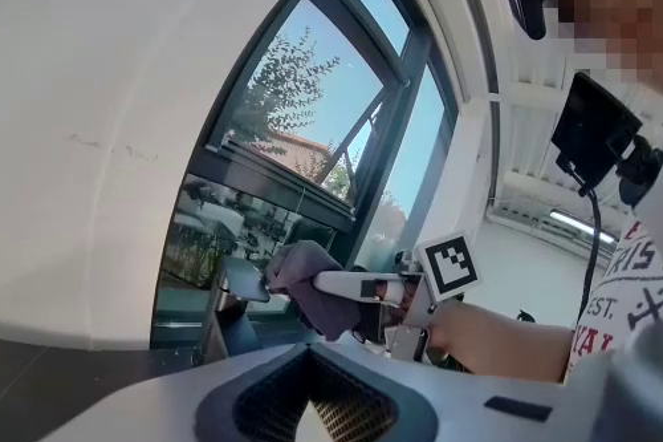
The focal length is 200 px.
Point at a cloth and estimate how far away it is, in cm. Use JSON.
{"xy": [289, 272], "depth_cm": 24.6}
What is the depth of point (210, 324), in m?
0.23
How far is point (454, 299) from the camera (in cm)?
20.7
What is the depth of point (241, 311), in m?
0.25
